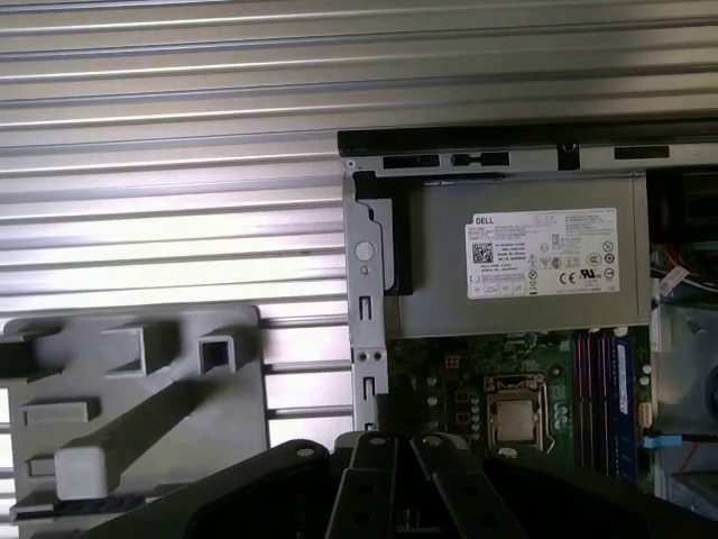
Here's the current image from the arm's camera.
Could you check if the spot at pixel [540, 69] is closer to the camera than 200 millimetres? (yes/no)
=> no
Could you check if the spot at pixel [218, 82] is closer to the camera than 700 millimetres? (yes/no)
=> yes
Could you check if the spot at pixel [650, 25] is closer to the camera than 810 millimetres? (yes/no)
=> yes
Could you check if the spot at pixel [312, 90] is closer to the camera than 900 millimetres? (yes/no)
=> yes
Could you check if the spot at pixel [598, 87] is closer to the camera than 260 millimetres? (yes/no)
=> no
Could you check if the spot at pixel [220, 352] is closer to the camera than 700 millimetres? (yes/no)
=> yes
